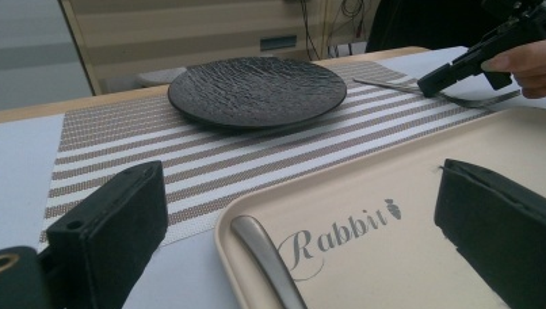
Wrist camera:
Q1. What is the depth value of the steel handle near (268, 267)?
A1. 7 inches

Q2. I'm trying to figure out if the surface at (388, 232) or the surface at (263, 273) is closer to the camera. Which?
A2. The surface at (263, 273)

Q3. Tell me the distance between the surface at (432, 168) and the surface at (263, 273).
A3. 7 inches

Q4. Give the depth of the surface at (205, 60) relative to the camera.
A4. 57 inches

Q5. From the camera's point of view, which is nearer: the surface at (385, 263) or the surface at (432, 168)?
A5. The surface at (385, 263)

